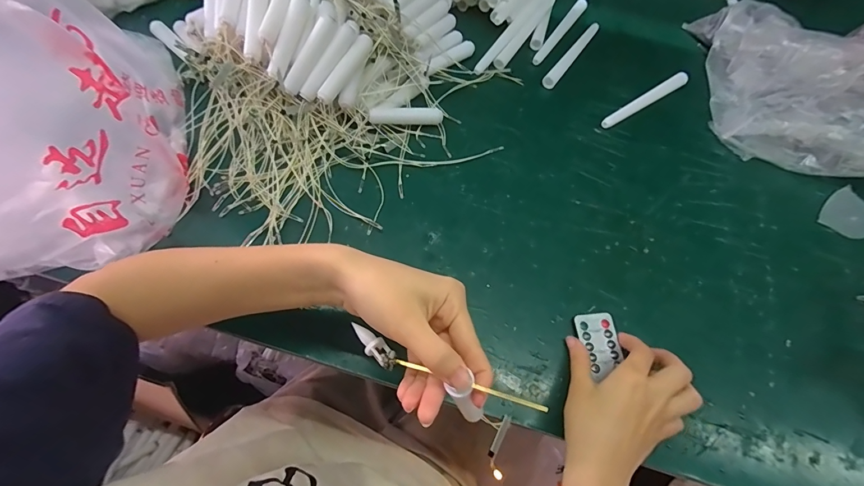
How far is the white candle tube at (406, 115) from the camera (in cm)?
46.0
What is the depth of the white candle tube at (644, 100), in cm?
51.0
